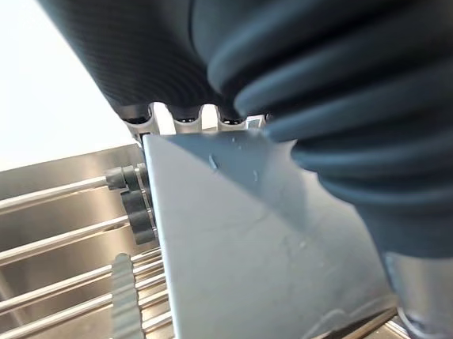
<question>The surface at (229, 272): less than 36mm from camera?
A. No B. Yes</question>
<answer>A</answer>
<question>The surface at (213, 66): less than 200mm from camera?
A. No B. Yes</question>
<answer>B</answer>
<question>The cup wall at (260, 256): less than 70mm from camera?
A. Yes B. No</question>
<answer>B</answer>
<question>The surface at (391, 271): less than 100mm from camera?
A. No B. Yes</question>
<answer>B</answer>
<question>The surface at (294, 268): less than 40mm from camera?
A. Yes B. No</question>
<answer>B</answer>
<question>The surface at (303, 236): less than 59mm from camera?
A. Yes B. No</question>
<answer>B</answer>
